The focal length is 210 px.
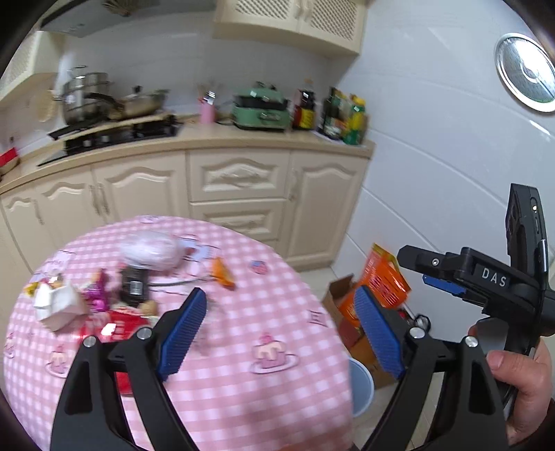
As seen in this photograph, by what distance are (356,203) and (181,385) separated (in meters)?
1.10

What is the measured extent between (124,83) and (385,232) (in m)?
1.62

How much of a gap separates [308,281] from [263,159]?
0.77 m

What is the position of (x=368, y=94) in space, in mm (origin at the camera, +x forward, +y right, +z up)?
(839, 447, 690)

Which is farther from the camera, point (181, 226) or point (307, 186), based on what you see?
point (307, 186)

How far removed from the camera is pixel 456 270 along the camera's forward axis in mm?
101

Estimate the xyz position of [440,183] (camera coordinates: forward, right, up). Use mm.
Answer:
(600, 584, 177)

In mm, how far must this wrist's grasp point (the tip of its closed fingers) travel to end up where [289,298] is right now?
166

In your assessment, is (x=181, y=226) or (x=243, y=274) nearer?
(x=243, y=274)

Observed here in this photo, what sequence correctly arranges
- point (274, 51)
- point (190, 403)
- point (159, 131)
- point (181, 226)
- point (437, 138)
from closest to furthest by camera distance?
point (190, 403)
point (181, 226)
point (437, 138)
point (159, 131)
point (274, 51)

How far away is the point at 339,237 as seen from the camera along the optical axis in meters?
1.20

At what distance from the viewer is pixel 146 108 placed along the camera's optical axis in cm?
67.2

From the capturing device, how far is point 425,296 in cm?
69.2

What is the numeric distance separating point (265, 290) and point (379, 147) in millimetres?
889

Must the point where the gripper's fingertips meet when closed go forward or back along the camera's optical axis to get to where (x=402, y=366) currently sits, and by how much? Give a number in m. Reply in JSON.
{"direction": "back", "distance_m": 0.075}

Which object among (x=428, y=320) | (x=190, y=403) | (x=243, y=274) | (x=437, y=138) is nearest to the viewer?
(x=190, y=403)

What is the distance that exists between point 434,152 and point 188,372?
90.8 centimetres

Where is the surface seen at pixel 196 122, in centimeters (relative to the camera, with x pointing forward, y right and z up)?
(98.2, -44.9, 59.5)

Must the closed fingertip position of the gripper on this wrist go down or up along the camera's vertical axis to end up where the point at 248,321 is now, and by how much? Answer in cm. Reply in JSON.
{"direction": "down", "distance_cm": 7.6}

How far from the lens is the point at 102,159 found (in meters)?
0.55

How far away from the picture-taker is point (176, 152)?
658mm

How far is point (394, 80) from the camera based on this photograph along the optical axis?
2.179 ft

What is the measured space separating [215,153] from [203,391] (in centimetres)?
72.6

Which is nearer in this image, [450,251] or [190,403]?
[190,403]

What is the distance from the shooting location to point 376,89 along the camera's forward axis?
783 millimetres

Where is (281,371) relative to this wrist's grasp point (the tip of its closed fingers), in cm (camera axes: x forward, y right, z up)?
(6.8, 0.2, -11.7)

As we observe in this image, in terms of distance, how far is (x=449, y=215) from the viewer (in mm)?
580
